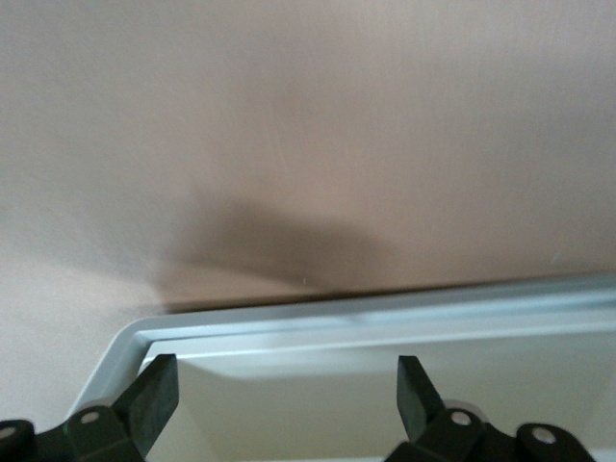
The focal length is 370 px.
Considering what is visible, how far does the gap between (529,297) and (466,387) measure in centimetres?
6.9

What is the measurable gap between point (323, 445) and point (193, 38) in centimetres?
25.7

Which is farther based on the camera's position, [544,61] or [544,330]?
[544,330]

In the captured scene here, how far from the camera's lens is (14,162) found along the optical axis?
6.87 inches

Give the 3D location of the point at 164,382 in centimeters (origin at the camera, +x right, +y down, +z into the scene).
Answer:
(-5.4, 5.5, 13.7)

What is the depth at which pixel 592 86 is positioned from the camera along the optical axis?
137mm

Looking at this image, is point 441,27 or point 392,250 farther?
point 392,250

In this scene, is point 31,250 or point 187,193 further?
point 31,250

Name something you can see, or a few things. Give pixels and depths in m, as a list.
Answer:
- drawer (404, 332): 0.192 m

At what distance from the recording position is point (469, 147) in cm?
15.4

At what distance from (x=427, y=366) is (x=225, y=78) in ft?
0.583

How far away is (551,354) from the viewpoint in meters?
0.197

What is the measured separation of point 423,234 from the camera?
0.593 ft

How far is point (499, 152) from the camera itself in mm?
154

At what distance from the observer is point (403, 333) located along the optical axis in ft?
0.629

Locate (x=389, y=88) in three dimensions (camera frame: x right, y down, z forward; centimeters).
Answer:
(3.0, -5.7, 14.3)

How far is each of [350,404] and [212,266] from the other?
0.411 feet

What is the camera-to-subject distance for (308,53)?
0.138 m
